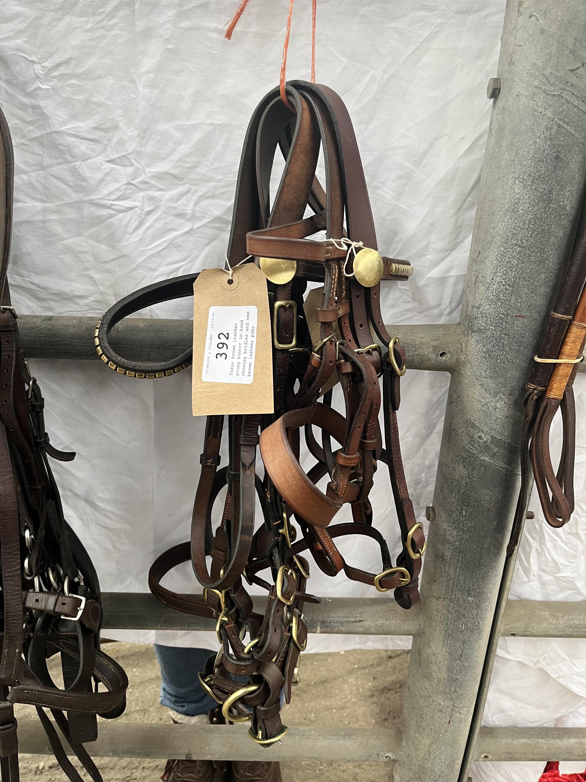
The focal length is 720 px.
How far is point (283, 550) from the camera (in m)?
0.683
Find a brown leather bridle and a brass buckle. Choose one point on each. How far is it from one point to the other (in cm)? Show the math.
Brown leather bridle: pixel (292, 410), depth: about 67.3 cm
Brass buckle: pixel (274, 324), depth: about 64.9 cm
Difference across the image: about 8.0 cm
Depth difference = 67.3 - 64.9 = 2.4 cm
Straight-line distance = sqrt(difference across the image^2 + depth difference^2) = sqrt(8.0^2 + 2.4^2) = 8.4 cm
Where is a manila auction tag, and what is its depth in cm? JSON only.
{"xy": [232, 343], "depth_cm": 64.7}
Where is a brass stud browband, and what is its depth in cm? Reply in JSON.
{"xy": [129, 371], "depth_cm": 66.9}
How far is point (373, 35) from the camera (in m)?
0.727
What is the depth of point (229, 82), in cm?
73.6
